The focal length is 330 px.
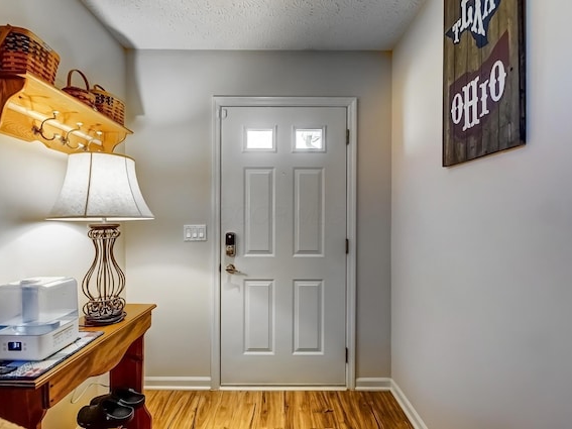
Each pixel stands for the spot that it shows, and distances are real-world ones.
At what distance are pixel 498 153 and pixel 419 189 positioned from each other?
0.72 meters

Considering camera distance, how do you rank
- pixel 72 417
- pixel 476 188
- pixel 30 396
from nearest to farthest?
pixel 30 396 → pixel 476 188 → pixel 72 417

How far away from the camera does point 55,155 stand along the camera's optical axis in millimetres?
1599

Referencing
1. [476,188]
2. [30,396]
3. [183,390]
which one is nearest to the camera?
[30,396]

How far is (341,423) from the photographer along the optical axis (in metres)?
1.97

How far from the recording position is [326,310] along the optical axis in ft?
7.66

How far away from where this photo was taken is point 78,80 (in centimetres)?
179

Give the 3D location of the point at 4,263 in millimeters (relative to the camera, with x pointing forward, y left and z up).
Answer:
(1292, 1111, -195)

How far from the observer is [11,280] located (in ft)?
4.35

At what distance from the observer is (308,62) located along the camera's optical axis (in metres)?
2.32

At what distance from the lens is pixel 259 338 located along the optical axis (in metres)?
2.33

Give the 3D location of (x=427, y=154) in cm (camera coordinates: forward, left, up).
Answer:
(181, -76, 32)

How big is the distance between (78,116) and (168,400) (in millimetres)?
1822

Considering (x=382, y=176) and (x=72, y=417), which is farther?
(x=382, y=176)

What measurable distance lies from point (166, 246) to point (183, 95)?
41.9 inches

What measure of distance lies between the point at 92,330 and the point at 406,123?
2036 millimetres

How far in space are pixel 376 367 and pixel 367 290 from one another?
21.5 inches

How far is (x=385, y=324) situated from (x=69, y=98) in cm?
227

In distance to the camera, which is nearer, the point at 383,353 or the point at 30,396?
the point at 30,396

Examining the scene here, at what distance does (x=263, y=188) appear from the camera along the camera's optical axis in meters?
2.32

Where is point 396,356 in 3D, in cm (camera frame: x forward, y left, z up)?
(224, -74, -95)

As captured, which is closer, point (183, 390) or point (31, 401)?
point (31, 401)

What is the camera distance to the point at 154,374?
233cm
